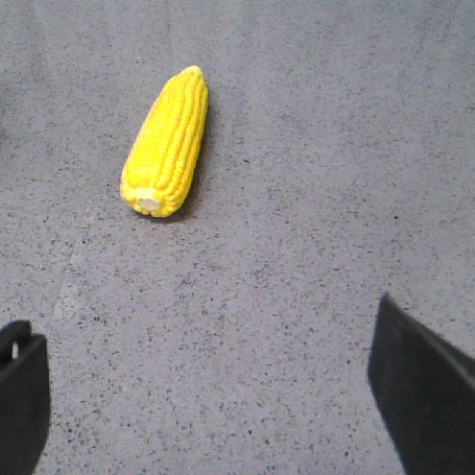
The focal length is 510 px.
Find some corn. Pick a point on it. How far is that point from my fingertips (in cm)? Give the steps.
Where the fingertips would meet: at (209, 353), depth: about 11.7 cm
Corn: at (156, 180), depth: about 36.0 cm
Forward = object depth - fingertip depth = 36.0 - 11.7 = 24.3 cm
Right of the fingertips: about -3.1 cm
Down from the fingertips: about -5.5 cm
Straight-line distance = sqrt(forward^2 + right^2 + down^2) = sqrt(24.3^2 + (-3.1)^2 + (-5.5)^2) = 25.1 cm
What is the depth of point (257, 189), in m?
0.413
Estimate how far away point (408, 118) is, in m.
0.478
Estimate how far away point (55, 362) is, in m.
0.309
